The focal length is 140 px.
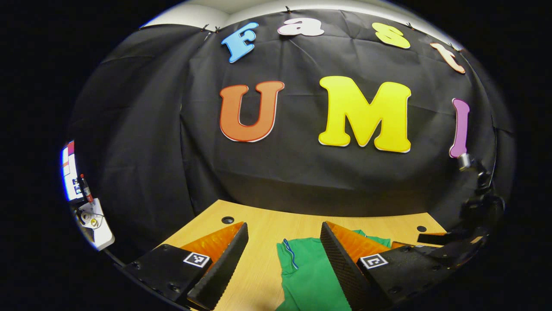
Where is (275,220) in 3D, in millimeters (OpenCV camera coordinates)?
(2, 254, 455)

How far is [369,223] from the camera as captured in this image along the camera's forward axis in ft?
1.34

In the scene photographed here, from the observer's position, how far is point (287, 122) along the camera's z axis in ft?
1.45

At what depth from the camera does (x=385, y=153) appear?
0.38m

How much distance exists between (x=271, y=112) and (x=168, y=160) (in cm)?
53.8

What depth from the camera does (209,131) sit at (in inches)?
20.21

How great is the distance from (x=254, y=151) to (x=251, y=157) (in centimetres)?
2.8

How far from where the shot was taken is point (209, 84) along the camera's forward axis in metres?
0.47

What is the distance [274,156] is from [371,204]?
464 millimetres

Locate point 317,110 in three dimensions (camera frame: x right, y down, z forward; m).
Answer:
(0.137, -0.176, 0.411)

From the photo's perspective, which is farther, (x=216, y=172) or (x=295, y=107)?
(x=216, y=172)

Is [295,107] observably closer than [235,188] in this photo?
Yes

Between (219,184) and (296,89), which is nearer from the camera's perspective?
(296,89)

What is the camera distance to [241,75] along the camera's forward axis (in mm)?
435

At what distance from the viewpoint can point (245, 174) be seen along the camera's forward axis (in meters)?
0.52

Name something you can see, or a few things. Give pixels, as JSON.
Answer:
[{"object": "lit screen", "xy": [70, 172]}]

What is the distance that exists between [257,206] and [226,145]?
12.26 inches

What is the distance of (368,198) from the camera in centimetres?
43.9
